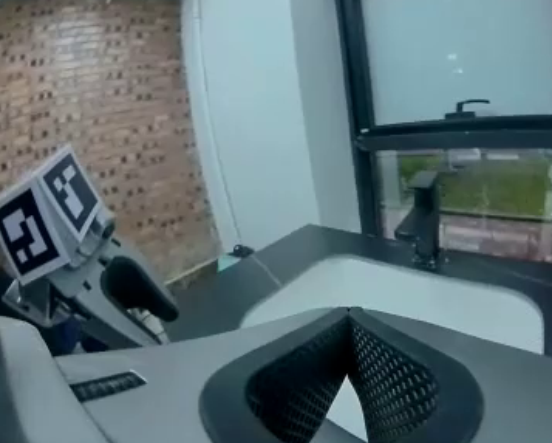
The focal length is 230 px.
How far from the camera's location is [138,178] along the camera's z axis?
2726 mm

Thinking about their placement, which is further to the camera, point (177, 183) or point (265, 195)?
point (177, 183)

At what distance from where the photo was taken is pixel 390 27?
96.3 centimetres

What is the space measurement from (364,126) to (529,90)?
0.93 m

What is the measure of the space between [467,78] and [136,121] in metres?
3.18

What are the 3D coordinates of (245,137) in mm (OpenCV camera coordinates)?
(-272, -678, 1893)

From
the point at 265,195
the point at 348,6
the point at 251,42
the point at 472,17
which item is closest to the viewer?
the point at 472,17

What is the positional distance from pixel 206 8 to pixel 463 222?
9.681 feet

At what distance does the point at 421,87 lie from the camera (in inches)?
38.56

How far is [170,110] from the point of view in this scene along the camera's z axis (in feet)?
8.99

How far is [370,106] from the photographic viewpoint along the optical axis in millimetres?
1193

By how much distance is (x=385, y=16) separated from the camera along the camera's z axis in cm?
95.4

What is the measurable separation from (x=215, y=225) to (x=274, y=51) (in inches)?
96.77

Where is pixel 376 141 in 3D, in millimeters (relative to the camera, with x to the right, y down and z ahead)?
(527, -429, 1129)

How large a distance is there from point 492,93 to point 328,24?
103.5 centimetres

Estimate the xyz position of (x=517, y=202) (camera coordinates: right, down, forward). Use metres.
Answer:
(1.174, -0.059, 0.766)

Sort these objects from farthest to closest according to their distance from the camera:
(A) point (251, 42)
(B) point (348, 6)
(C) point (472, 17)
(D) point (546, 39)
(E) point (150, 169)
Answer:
(E) point (150, 169) > (A) point (251, 42) > (B) point (348, 6) > (C) point (472, 17) > (D) point (546, 39)

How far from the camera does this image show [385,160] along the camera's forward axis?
1288mm

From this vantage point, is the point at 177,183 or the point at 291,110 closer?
the point at 291,110

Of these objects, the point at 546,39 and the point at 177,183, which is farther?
the point at 177,183

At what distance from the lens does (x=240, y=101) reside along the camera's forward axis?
1.79 meters

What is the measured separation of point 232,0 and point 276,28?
765mm

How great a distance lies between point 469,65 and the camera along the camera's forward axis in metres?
0.74
